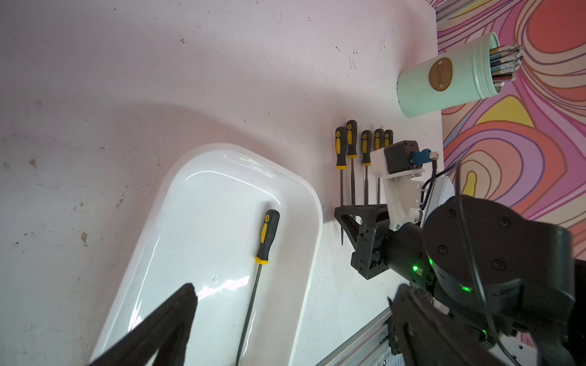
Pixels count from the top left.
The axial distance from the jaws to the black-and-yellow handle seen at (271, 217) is 5.5 inches.
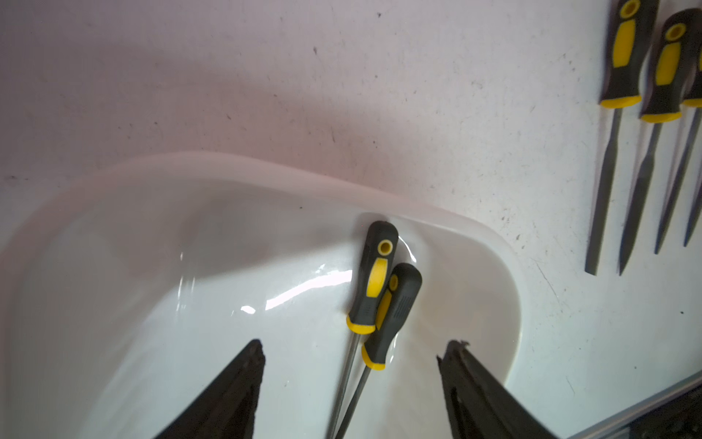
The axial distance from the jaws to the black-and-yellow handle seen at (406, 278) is 1.7 inches.
